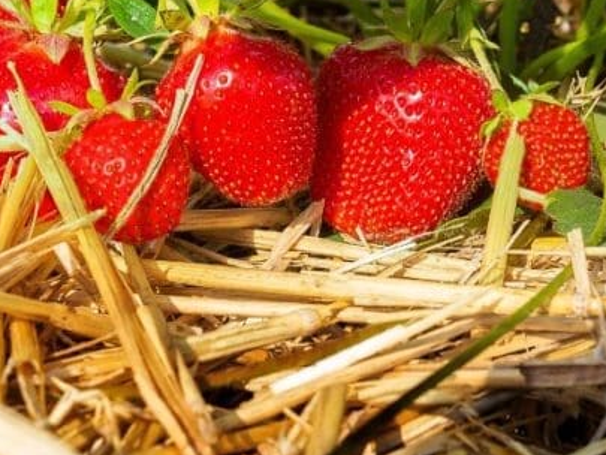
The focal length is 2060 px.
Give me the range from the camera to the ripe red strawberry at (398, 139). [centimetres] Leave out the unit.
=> 39.7
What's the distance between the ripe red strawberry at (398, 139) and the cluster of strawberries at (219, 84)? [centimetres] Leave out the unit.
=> 3.8
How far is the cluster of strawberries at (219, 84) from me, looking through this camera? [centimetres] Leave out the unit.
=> 38.5
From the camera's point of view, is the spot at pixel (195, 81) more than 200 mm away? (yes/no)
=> Yes
